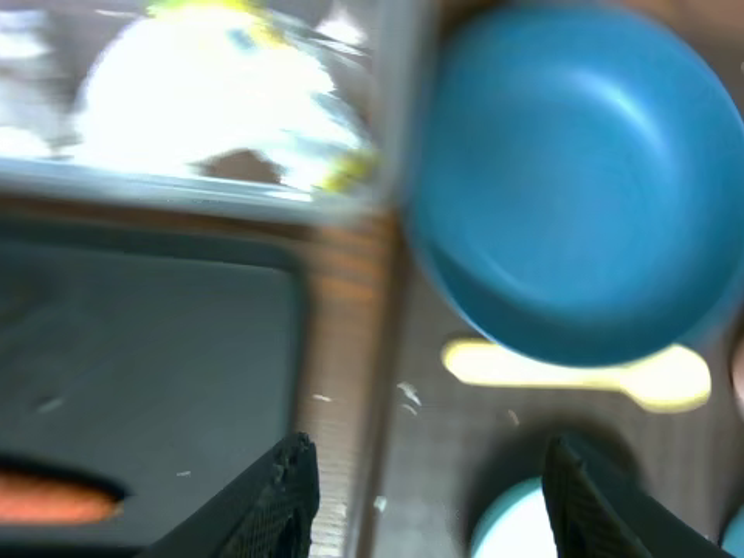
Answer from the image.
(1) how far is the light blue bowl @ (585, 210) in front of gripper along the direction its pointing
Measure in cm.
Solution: ~23.4 centimetres
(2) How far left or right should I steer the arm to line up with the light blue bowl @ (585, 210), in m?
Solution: Right: 0.101 metres
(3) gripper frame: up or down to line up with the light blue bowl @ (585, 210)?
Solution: Down
